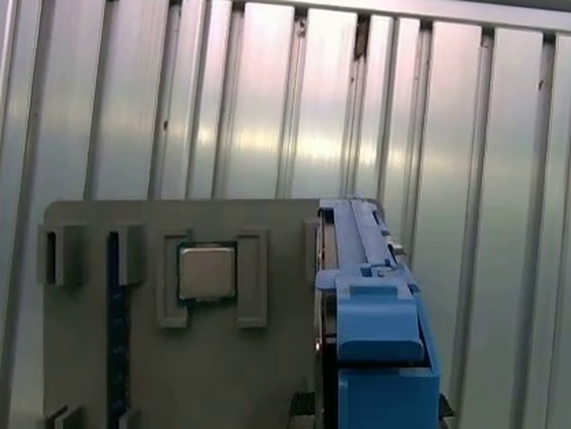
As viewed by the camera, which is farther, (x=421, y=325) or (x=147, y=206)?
(x=147, y=206)

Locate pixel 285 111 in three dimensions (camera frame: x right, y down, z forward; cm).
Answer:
(0.0, -6.5, 34.4)

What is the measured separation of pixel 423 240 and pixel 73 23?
0.854 feet

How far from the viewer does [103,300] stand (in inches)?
13.29

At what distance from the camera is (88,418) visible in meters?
0.336

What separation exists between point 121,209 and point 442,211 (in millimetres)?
198

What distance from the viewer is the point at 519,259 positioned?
332 millimetres

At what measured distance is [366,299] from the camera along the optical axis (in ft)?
0.380

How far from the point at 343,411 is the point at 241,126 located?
0.838ft

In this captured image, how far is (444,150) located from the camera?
1.103 ft

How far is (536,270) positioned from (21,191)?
1.078 feet

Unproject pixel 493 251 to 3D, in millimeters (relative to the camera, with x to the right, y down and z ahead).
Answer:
(131, 23, 333)

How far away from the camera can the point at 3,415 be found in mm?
350

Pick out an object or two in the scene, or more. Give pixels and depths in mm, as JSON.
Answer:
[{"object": "holder", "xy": [143, 340], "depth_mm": 336}, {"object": "disk", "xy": [373, 368], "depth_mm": 111}]

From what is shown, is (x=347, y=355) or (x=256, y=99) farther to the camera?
(x=256, y=99)

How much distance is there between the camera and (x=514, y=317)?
33.1 cm

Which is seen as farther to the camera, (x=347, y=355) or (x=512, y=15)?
(x=512, y=15)

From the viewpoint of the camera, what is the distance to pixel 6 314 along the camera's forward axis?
35.1 cm
